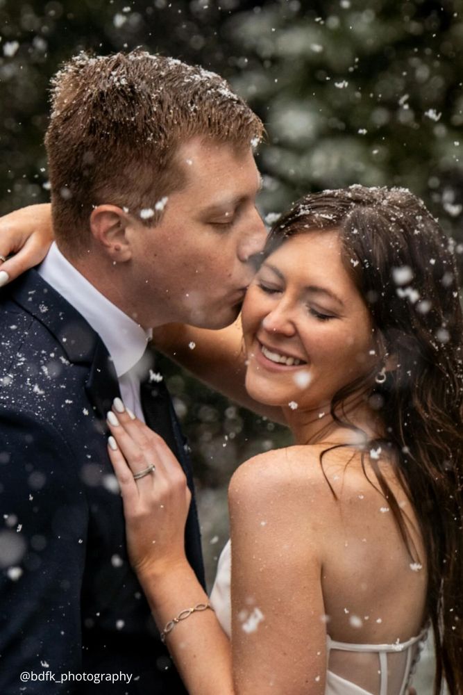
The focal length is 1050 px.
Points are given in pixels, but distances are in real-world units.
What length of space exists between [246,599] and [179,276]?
3.03 feet

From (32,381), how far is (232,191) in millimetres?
780

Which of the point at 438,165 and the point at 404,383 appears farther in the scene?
the point at 438,165

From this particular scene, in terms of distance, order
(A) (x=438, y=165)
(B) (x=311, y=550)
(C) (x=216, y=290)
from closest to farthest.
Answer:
(B) (x=311, y=550), (C) (x=216, y=290), (A) (x=438, y=165)

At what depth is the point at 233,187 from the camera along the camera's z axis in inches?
115

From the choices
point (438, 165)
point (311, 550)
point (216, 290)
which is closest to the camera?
point (311, 550)

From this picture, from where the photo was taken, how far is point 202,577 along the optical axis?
10.5 ft

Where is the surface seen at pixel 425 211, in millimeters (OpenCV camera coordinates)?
(517, -362, 2793)

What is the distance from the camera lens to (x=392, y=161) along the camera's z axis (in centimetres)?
493

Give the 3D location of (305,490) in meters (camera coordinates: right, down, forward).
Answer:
(0.18, 0.34, 2.50)

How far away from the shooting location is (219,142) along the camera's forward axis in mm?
2914

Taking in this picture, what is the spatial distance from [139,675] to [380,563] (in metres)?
0.81

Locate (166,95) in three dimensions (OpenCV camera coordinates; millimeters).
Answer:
(-178, -693, 2883)

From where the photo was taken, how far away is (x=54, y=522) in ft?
8.30

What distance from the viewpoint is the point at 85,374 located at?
277 cm

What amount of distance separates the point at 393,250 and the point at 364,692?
3.80 ft

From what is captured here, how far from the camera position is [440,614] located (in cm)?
281

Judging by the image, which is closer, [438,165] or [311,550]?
[311,550]

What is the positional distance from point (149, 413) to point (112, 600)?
0.59 m

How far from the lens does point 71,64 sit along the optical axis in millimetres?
3014

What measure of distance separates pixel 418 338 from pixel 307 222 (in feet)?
1.40

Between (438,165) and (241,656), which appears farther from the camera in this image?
(438,165)

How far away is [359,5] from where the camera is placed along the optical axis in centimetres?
464
